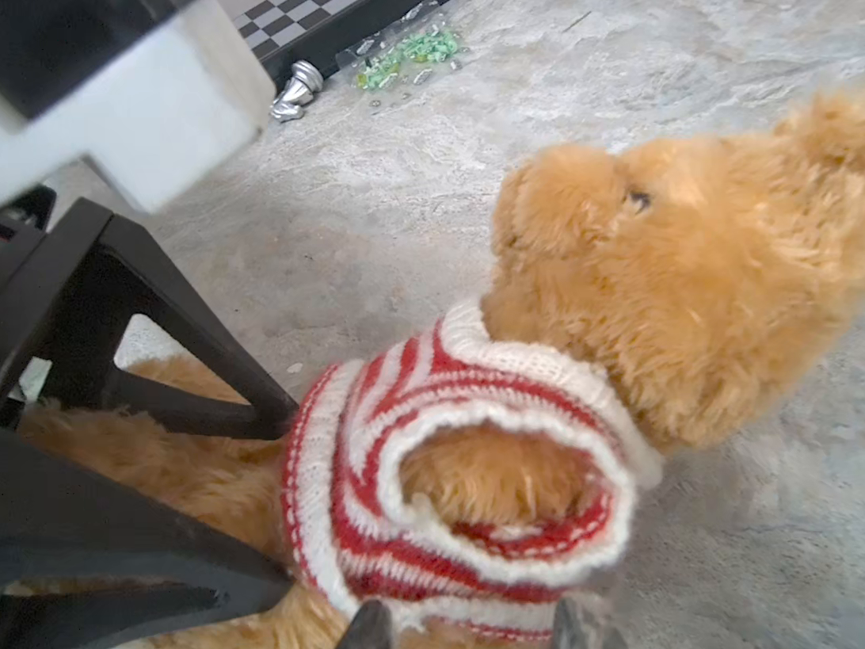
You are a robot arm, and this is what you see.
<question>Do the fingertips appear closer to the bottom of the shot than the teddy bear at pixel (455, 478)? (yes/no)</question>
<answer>yes</answer>
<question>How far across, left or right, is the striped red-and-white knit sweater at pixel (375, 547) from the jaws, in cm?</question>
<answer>left by 1.9 cm</answer>
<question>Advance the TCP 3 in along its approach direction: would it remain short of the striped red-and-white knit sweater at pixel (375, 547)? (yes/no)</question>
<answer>no</answer>
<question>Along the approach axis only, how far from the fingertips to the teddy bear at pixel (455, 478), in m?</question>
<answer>~0.036 m</answer>
